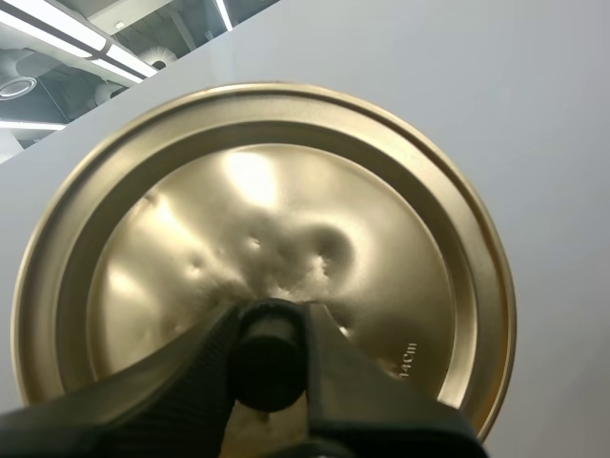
From the viewpoint of this photo, pixel (549, 150) is 15 in away.
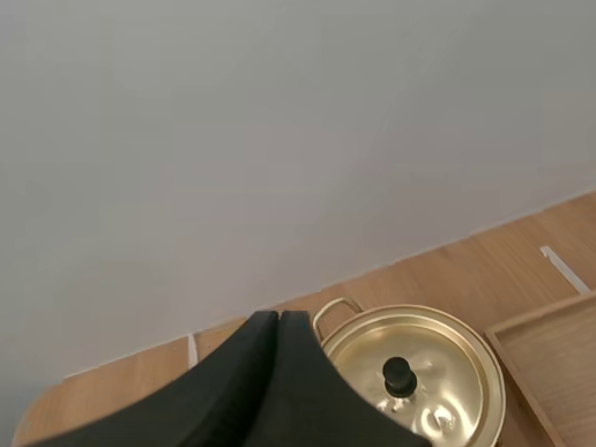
From the viewpoint of this photo, pixel (92, 255) is 19 in away.
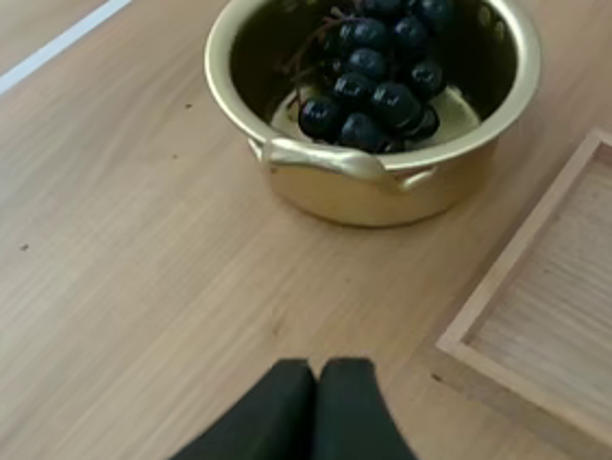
From the viewpoint of this photo, pixel (16, 35) is 22 in away.
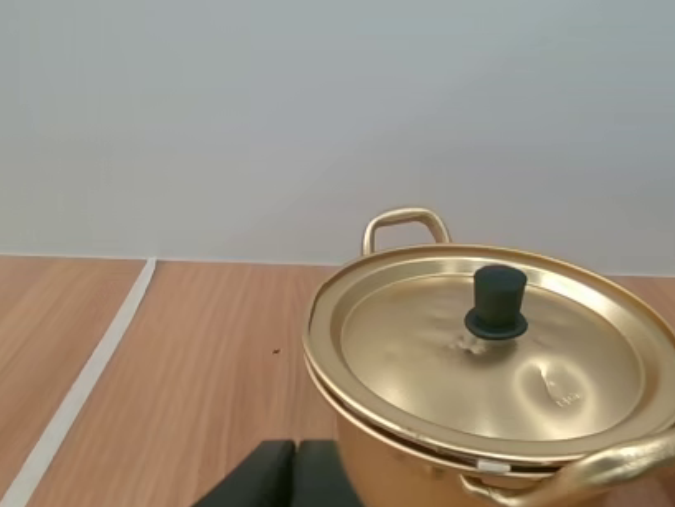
From the viewpoint of this photo, pixel (235, 329) is 16 in away.
